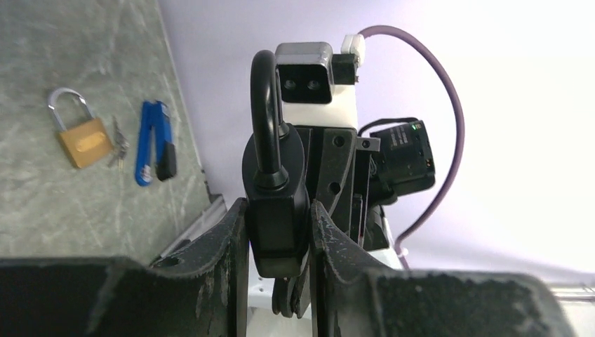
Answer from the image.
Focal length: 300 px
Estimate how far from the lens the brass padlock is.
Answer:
~403 mm
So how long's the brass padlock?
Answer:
~101 mm
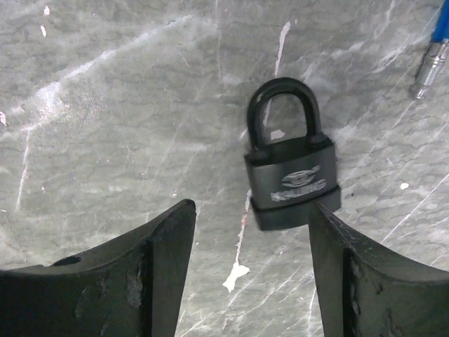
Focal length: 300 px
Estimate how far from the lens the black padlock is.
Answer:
~168 mm
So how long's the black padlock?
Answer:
~89 mm
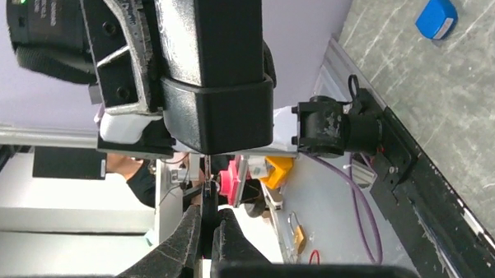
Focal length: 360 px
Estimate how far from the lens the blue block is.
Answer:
~446 mm
